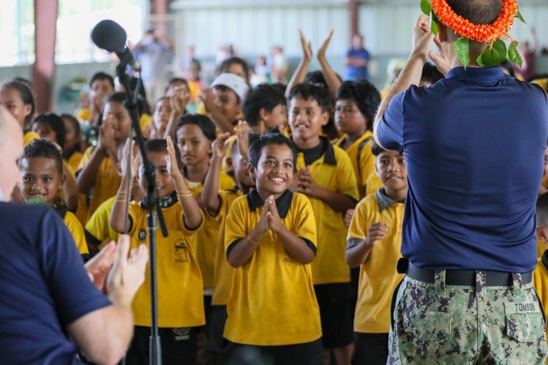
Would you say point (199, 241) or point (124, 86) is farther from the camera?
point (199, 241)

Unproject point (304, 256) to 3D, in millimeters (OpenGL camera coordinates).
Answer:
(131, -317, -4110)

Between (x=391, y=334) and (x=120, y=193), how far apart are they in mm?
1576

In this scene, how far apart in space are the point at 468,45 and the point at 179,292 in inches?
76.6

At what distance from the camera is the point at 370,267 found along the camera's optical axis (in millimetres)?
4167

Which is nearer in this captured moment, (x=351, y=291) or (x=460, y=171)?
(x=460, y=171)

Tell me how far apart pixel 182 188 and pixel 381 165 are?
87 cm

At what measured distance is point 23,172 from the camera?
4.35m

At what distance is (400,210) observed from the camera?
417cm

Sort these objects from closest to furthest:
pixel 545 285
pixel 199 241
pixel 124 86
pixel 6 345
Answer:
pixel 6 345, pixel 124 86, pixel 545 285, pixel 199 241

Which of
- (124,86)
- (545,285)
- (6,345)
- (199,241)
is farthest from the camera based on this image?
(199,241)

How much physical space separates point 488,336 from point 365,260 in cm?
132

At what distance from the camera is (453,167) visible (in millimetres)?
2857

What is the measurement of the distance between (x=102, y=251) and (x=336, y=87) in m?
4.46

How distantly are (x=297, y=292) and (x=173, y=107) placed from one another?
2.32 m

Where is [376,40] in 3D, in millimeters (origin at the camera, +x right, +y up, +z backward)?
(2038, 2834, -19140)

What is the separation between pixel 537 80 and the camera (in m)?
6.59

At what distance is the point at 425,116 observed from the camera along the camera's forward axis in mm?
2867

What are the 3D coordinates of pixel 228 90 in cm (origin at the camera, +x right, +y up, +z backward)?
(-33, 67, -693)

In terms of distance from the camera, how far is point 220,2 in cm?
1945

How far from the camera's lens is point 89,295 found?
2.08 metres

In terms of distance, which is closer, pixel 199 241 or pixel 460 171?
pixel 460 171

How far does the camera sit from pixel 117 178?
564 centimetres
